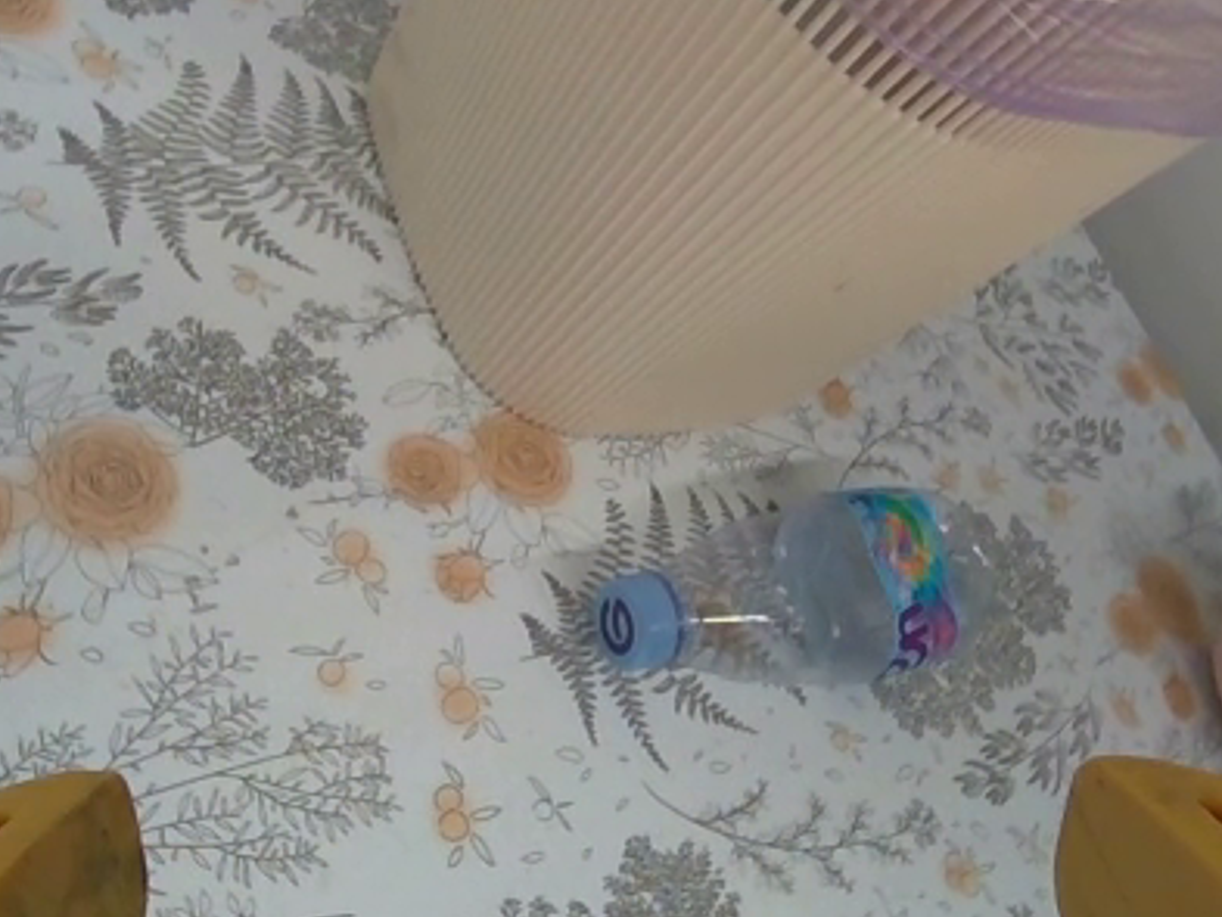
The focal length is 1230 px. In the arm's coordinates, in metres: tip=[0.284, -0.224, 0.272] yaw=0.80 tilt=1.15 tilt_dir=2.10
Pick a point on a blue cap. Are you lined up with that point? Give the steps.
Blue cap: at (638, 617)
Going straight down, the gripper lands: below the picture
Error right in the picture ≈ 0.147 m
Error up in the picture ≈ 0.144 m
Picture right, in the arm's axes = (cos(yaw), sin(yaw)) = (cos(0.80), sin(0.80)) = (0.697, 0.717)
Picture up, in the arm's axes = (-sin(yaw), cos(yaw)) = (-0.717, 0.697)
Move = error right × picture right + error up × picture up = 0.147 × (0.697, 0.717) + 0.144 × (-0.717, 0.697) = (-0.001, 0.206) m
Target = tip + move = (0.284, -0.224) + (-0.001, 0.206) = (0.283, -0.018) m
Distance to move = √((-0.001)² + 0.206²) = 0.206 m
Lined up (within 0.02 m)? 0.206 ≥ 0.02, so no
